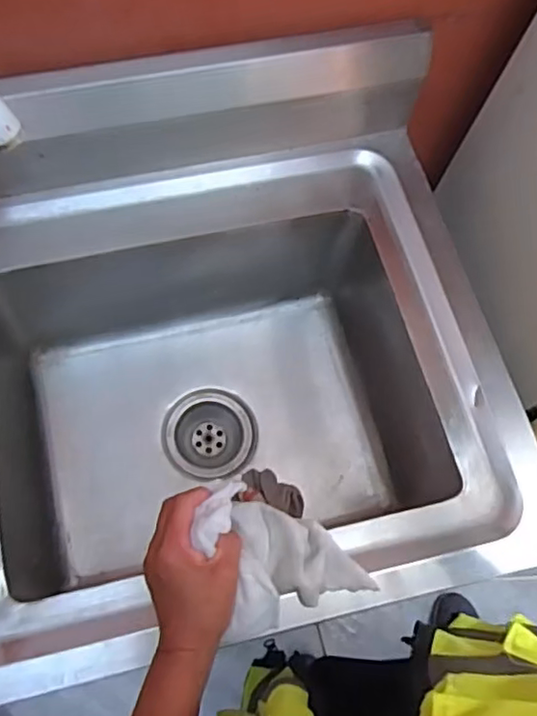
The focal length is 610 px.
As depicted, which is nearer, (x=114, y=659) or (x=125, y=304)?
(x=114, y=659)

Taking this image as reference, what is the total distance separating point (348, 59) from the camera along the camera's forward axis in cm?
61.8

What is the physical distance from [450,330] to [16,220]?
0.451m

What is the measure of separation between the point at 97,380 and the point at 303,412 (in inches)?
10.40

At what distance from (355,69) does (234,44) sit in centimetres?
12.6

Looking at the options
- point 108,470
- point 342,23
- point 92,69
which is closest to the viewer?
point 92,69

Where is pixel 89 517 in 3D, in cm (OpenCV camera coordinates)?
(-21.3, 18.8, 70.5)

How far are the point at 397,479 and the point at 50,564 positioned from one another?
0.401m

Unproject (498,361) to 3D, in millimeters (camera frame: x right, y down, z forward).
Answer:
(216, 4, 591)

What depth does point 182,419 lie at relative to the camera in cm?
76.6

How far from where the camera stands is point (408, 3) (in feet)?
1.983

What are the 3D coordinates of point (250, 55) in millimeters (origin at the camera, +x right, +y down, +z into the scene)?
(-20, -304, 606)

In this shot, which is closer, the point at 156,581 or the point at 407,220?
the point at 156,581

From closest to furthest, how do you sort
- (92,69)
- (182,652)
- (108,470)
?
(182,652) → (92,69) → (108,470)

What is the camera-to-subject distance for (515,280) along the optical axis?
0.705m

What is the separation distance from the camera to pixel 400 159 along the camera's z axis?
26.42 inches

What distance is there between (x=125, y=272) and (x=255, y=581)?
40.4 cm

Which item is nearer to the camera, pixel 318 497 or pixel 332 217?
pixel 332 217

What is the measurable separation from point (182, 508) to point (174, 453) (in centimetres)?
28.9

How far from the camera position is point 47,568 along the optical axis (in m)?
0.615

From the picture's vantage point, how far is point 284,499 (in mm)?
705

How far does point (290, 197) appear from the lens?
672mm

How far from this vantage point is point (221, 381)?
77.4cm
